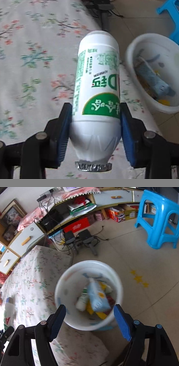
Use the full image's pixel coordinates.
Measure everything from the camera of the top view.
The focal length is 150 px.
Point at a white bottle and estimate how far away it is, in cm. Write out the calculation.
Position in the image: (97, 92)
Edges: (73, 101), (120, 101)
Apparent span = 120 - 73 = 47 px
True span ≈ 3.3 cm
Distance from the camera = focal length × true span / apparent span = 150 × 3.3 / 47 = 10.5 cm
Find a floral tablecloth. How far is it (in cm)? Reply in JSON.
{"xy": [22, 34], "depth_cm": 22.4}
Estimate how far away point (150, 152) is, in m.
0.067
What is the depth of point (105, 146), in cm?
8.6
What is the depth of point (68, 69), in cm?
21.8
